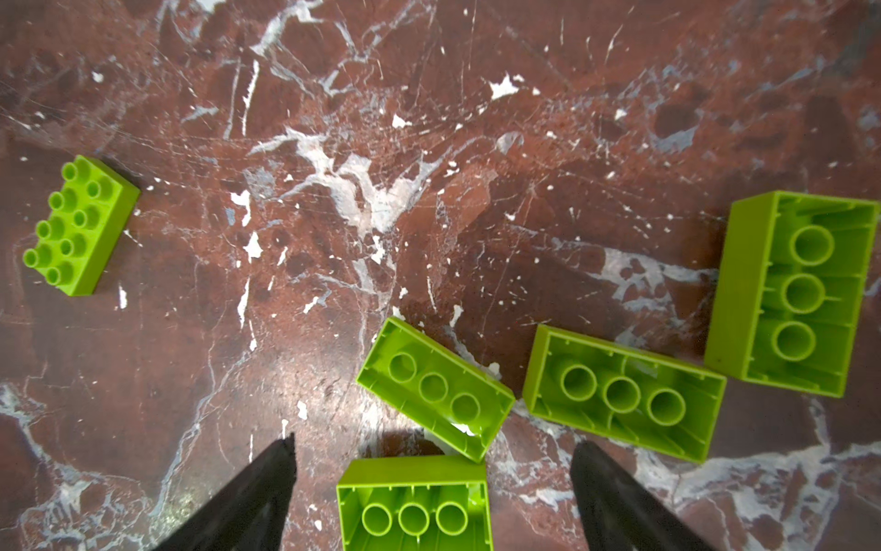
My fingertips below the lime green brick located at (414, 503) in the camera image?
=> no
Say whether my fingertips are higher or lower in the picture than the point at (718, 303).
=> lower
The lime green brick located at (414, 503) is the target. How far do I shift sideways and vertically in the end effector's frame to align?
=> left 5 mm / down 50 mm
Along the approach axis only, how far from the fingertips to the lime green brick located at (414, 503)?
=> about 15 mm
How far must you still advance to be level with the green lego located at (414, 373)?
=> about 44 mm
